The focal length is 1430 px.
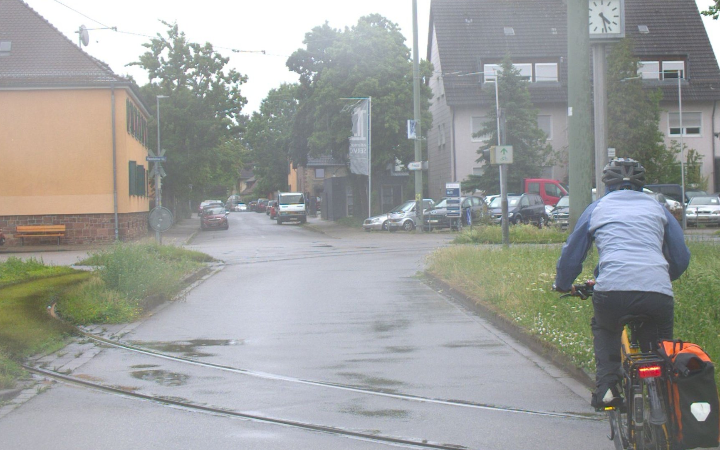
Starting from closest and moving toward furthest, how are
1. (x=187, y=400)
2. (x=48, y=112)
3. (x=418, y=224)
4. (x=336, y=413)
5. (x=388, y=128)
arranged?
(x=336, y=413) → (x=187, y=400) → (x=48, y=112) → (x=418, y=224) → (x=388, y=128)

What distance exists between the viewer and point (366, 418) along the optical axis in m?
9.87

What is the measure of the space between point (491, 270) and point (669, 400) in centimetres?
1797

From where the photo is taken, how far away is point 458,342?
15.1 meters

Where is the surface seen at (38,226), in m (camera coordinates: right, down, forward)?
(-13.50, 0.07, 59.74)

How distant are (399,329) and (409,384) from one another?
16.7ft

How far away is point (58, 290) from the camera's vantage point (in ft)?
80.5

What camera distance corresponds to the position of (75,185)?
60030 millimetres

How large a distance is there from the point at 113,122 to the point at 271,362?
4772cm

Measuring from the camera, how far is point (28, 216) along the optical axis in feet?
197

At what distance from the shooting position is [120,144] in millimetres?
60165

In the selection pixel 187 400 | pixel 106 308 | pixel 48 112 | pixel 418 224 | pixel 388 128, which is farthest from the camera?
pixel 388 128

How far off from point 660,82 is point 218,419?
236ft

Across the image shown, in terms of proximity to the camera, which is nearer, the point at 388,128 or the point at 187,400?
the point at 187,400

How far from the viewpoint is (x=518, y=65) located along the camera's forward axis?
7650 centimetres

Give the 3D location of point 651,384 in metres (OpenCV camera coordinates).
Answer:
(1.24, 0.67, 6.05)

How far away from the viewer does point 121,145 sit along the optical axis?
60.2 m

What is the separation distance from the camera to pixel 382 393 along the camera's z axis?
36.7ft

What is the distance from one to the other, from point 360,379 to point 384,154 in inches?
2611

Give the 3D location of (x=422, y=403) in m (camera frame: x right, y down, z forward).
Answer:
(0.47, 1.31, 10.58)

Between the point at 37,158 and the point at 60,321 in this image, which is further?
the point at 37,158

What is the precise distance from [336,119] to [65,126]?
22.2 metres

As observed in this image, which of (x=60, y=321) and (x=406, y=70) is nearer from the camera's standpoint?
(x=60, y=321)
